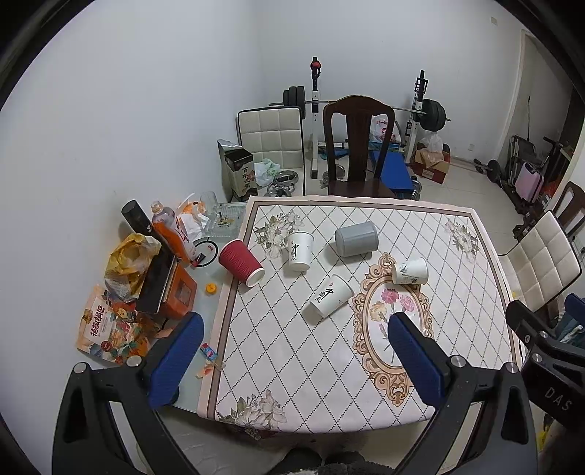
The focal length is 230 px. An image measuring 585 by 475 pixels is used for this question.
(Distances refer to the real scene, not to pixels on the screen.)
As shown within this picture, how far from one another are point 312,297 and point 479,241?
2.155 feet

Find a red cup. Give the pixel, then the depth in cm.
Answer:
(241, 262), 56.1 cm

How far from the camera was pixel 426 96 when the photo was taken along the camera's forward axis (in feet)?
5.512

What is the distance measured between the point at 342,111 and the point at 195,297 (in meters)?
1.148

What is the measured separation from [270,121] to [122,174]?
3.397ft

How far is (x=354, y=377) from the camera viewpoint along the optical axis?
433mm

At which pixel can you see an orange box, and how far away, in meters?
(175,296), 0.490 meters

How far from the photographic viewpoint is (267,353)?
483 millimetres

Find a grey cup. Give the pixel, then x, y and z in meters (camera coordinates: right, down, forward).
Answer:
(357, 240), at (0.165, -0.021, 0.574)

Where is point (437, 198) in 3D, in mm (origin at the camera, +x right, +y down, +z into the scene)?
(1392, -486, 1826)

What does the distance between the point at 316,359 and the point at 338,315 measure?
123 millimetres

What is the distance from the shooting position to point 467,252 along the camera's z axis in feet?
1.972

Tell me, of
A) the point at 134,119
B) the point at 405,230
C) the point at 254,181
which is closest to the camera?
the point at 134,119

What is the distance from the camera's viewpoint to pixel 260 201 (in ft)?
2.622

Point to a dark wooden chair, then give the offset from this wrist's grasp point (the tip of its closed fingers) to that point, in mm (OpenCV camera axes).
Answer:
(357, 147), offset (374, -636, 1073)

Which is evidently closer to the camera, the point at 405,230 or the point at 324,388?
the point at 324,388

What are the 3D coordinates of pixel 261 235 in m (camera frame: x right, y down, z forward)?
(-0.102, -0.041, 0.702)

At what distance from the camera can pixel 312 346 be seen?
0.488 meters

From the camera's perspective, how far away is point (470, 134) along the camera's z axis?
188.9 cm

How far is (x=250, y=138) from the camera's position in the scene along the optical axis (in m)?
1.329

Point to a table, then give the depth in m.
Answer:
[475, 328], 0.450 m

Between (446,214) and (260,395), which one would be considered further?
(446,214)
